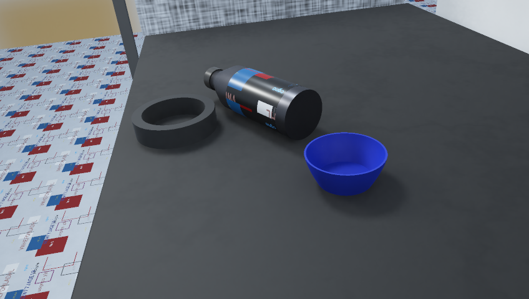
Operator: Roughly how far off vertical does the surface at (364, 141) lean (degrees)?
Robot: 15
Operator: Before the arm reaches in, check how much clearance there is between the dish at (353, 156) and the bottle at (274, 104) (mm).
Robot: 46
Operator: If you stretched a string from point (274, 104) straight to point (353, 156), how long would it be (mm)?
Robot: 100
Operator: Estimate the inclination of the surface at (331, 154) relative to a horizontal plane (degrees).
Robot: 66
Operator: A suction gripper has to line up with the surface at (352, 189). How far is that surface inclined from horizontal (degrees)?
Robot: 66
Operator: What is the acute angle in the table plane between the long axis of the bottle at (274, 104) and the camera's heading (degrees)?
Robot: 38
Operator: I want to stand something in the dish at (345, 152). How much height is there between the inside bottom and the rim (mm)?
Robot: 27
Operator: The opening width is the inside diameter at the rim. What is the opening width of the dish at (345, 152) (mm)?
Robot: 71
